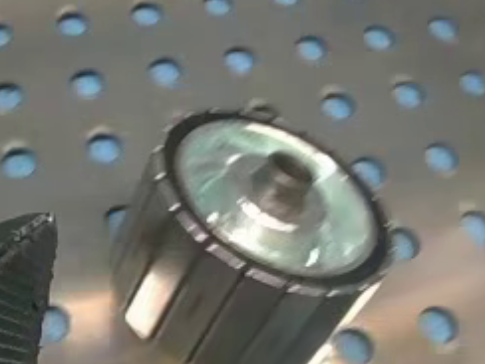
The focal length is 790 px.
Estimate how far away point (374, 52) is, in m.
0.202
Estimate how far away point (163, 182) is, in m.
0.136
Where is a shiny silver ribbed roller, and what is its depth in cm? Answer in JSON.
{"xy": [251, 251], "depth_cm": 13.0}
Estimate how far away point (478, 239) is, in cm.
17.5
